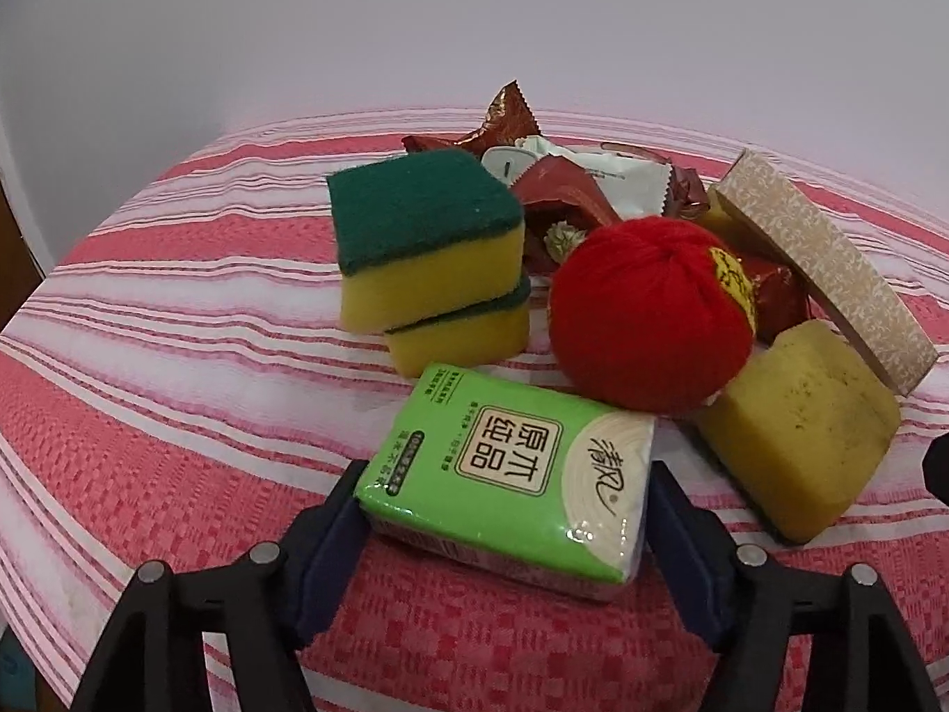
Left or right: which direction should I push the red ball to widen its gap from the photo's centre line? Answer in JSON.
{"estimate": "right"}

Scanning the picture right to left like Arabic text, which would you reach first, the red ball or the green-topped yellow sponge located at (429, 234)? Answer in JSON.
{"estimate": "the red ball"}

